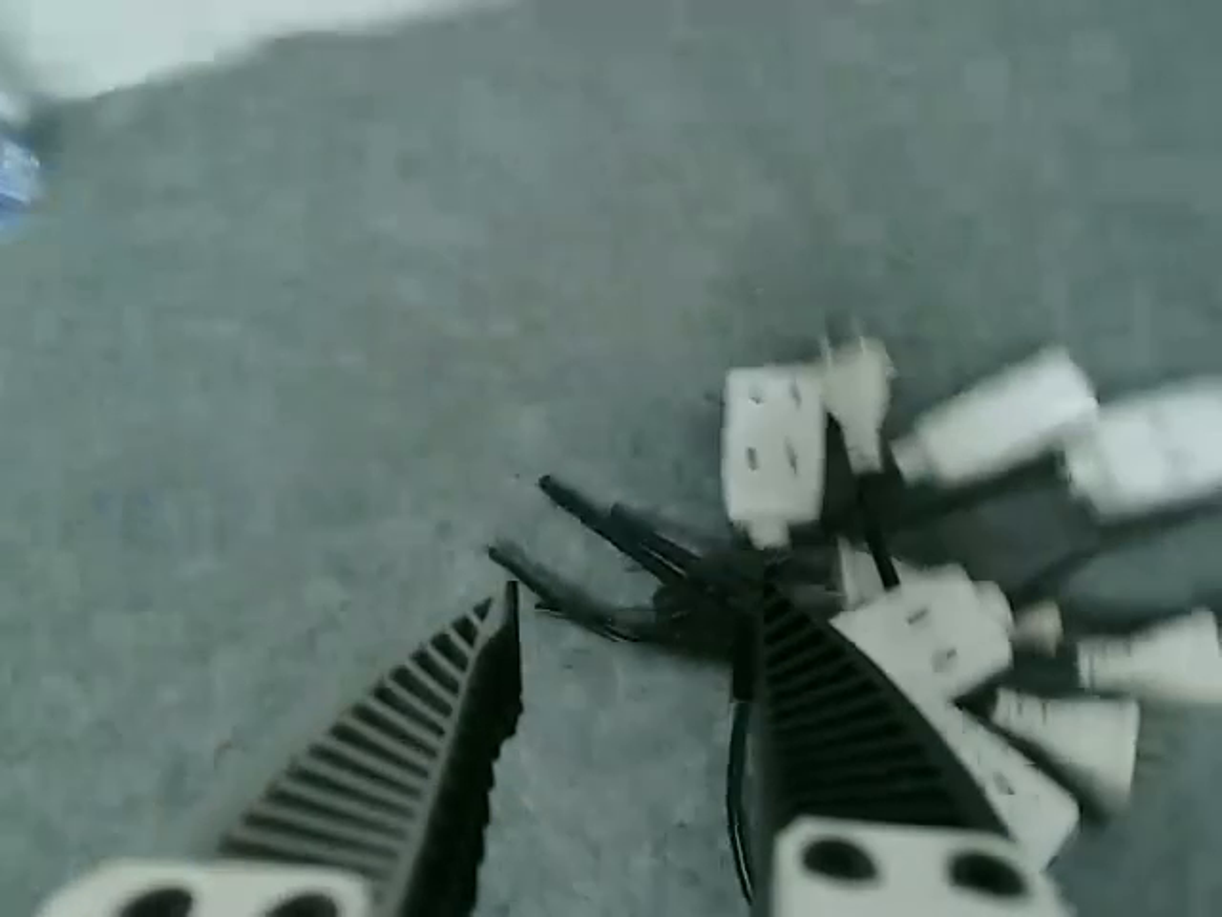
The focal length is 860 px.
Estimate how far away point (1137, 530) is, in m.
0.251
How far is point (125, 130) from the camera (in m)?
0.353
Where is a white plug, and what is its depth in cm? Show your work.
Location: (999, 425)
Edges: (903, 476), (1086, 378)
Span in pixels = √((1086 - 903)² + (476 - 378)²) = 208 px
Real span ≈ 6.2 cm
Depth = focal length · real span / span in pixels = 860 · 6.2 / 208 = 25.6 cm
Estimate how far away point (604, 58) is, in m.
0.325
